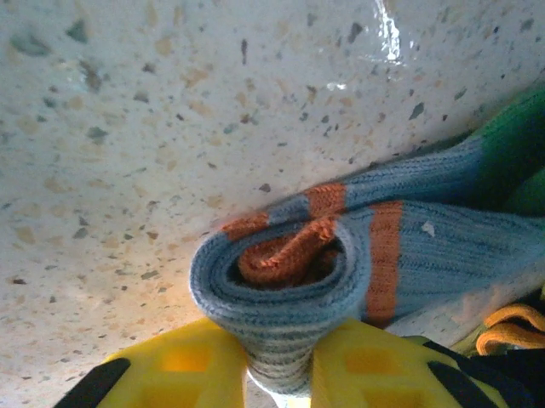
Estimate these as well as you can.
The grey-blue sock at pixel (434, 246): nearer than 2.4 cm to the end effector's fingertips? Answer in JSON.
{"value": false}
